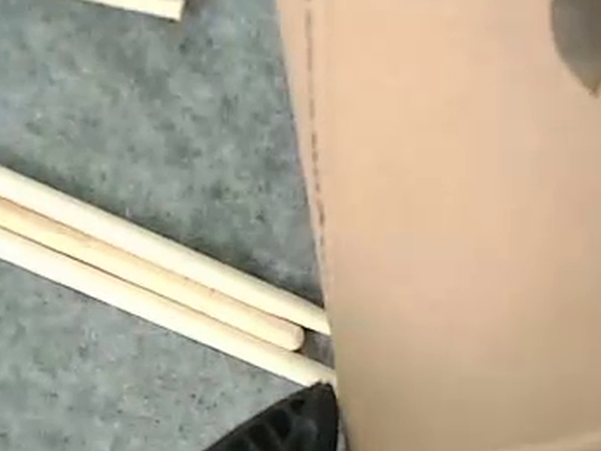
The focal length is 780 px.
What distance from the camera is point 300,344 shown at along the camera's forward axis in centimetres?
16.4

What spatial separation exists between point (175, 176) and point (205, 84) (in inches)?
0.75

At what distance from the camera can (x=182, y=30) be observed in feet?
0.523

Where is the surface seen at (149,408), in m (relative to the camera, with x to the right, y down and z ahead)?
(-0.032, 0.039, 0.172)

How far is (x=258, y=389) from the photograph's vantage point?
0.555 feet

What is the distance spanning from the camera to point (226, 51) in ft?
0.523

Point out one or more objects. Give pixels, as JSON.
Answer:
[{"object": "paper cup", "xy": [530, 167]}]

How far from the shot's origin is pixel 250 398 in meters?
0.169

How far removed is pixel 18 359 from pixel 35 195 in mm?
36

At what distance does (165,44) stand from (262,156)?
0.091 feet

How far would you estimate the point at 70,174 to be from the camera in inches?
6.46

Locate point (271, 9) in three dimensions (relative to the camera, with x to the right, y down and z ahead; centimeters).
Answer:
(-0.5, -4.2, 15.8)

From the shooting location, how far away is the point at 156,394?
0.561ft

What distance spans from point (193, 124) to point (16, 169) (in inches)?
1.41

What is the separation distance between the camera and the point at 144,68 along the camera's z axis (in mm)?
161
